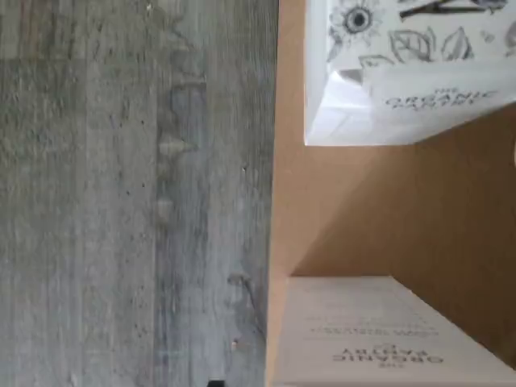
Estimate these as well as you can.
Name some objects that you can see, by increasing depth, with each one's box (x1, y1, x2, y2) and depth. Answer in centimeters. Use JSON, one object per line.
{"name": "white box", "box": [305, 0, 516, 146], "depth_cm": 11.9}
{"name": "white box", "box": [273, 277, 516, 387], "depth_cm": 16.7}
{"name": "brown cardboard box", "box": [267, 0, 516, 382], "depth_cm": 29.7}

